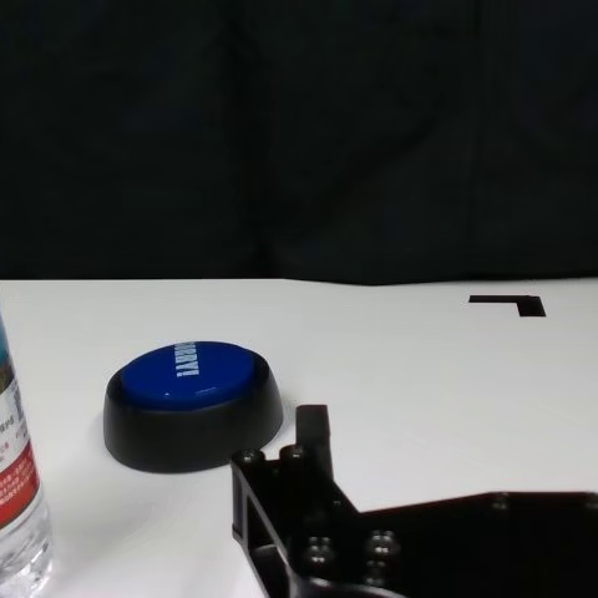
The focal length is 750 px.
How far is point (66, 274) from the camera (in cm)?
64.4
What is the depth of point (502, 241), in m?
0.544
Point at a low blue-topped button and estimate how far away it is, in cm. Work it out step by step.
Position in the image: (191, 404)
Edges: (103, 414), (278, 397)
Size in pixels = √((278 − 103)² + (414 − 397)²) = 176 px
Actual size ≈ 8.3 cm
Depth = focal length × actual size ÷ size in pixels = 750 × 8.3 ÷ 176 = 35.4 cm
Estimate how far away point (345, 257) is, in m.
0.575
